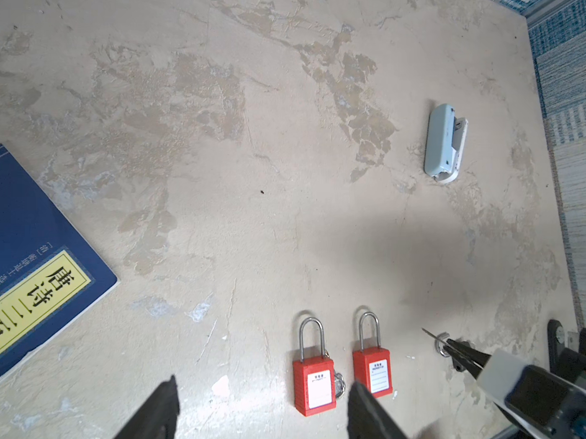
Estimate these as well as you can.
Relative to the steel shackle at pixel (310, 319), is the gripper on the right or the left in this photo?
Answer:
Left.
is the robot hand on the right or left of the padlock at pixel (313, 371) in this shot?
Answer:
Left.
